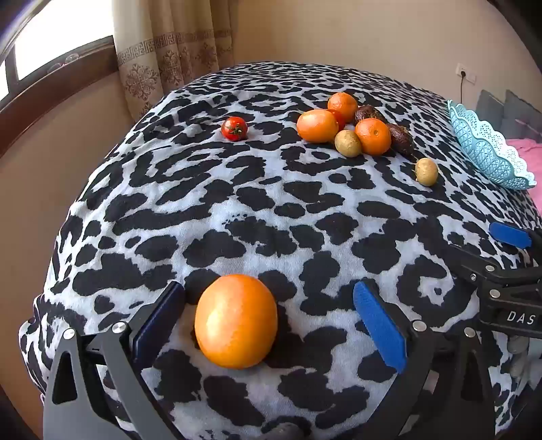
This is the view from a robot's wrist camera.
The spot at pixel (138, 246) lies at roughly 12.1 centimetres from the camera.
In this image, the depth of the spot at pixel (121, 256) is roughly 11.6 centimetres.
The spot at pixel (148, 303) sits 10.0 centimetres from the camera.
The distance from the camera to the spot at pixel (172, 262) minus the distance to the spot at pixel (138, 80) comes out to -35.8 centimetres.
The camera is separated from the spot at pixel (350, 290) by 10.7 centimetres.
